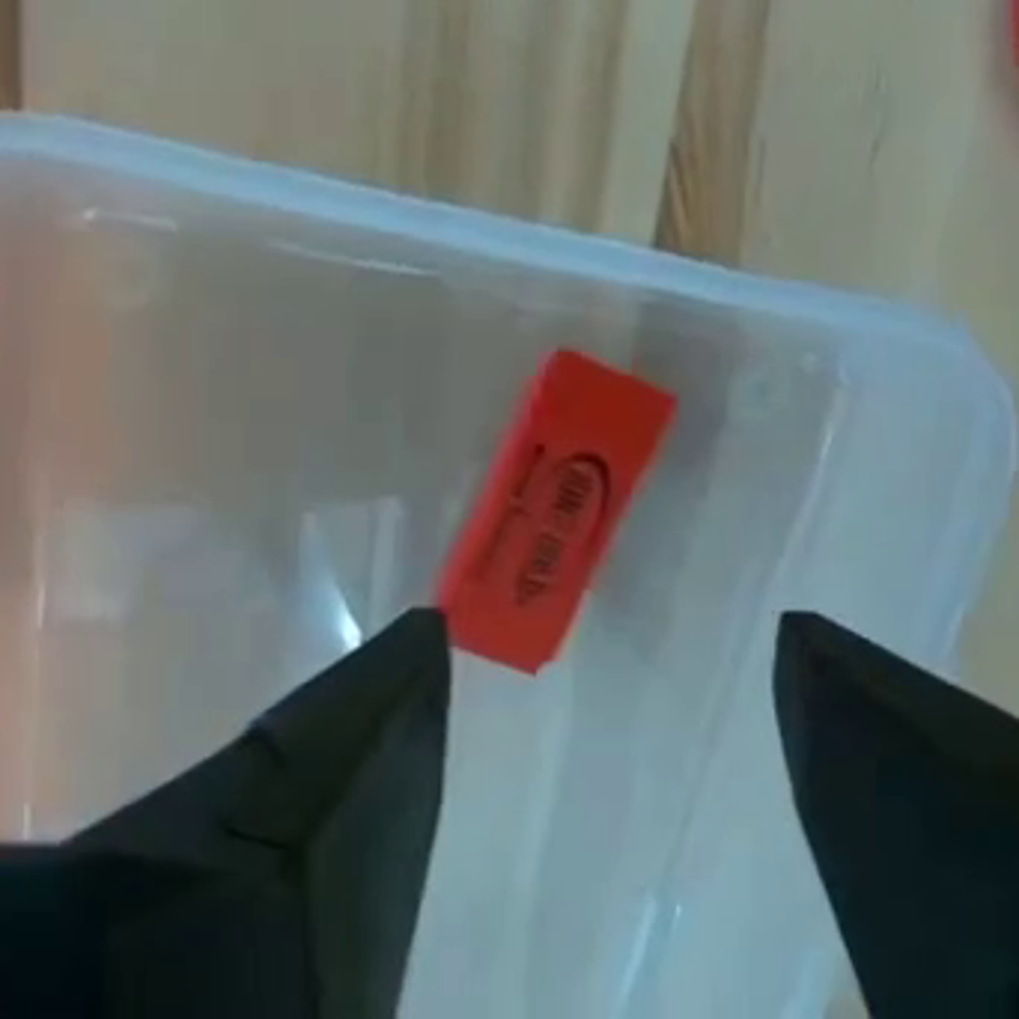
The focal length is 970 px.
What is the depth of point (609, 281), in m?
0.143
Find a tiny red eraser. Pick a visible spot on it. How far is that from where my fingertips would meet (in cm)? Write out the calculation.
Where the fingertips would meet: pixel (632, 661), depth: about 11.0 cm
Tiny red eraser: pixel (558, 513), depth: about 14.5 cm
Forward = object depth - fingertip depth = 14.5 - 11.0 = 3.5 cm
Right of the fingertips: about -0.8 cm
Down from the fingertips: about -1.6 cm
Straight-line distance = sqrt(forward^2 + right^2 + down^2) = sqrt(3.5^2 + (-0.8)^2 + (-1.6)^2) = 3.9 cm
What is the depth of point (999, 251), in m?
0.153
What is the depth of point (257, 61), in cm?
13.2
